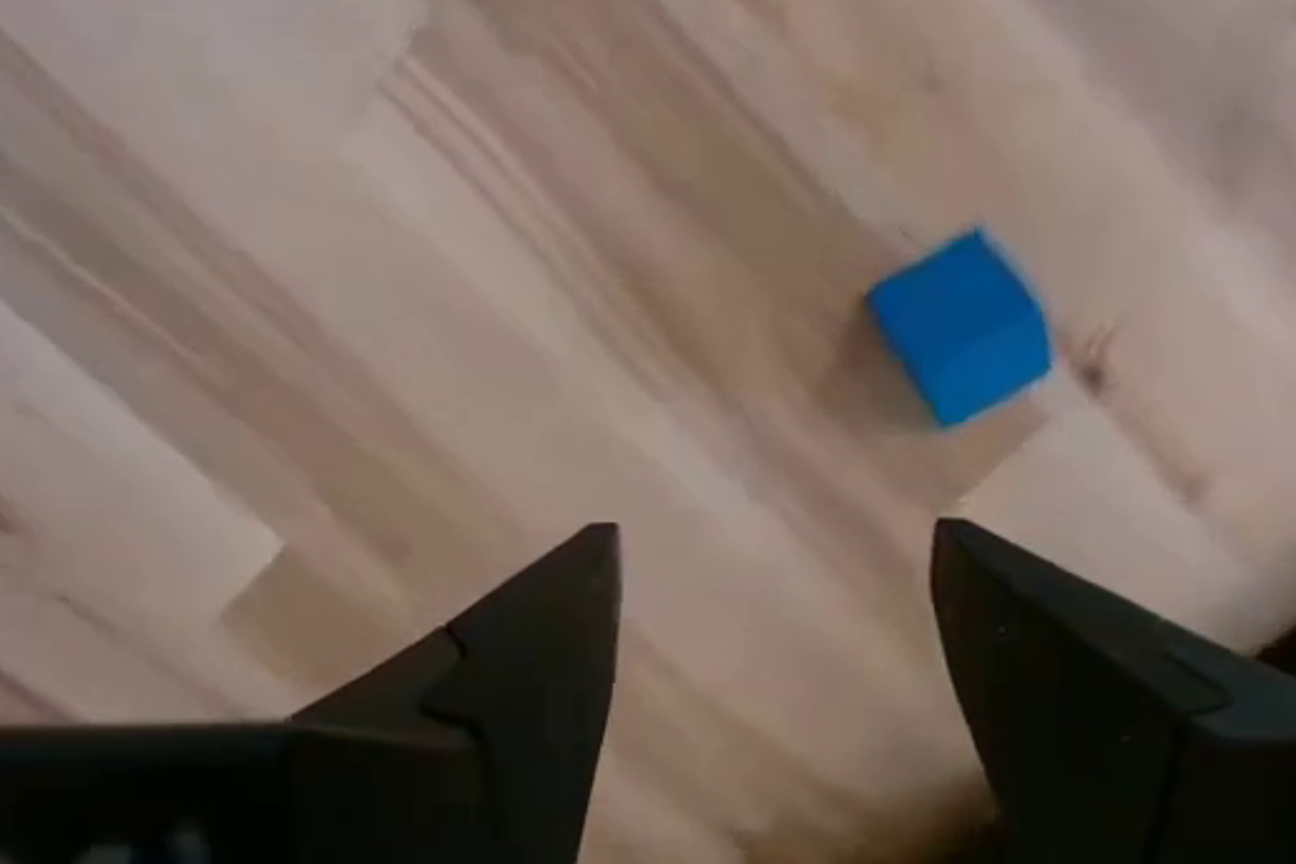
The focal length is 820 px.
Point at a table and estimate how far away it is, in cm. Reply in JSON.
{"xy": [267, 337], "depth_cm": 20.4}
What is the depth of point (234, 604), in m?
0.222
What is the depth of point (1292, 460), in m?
0.209
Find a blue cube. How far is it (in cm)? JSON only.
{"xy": [960, 330], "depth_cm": 18.4}
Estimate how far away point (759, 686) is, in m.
0.228
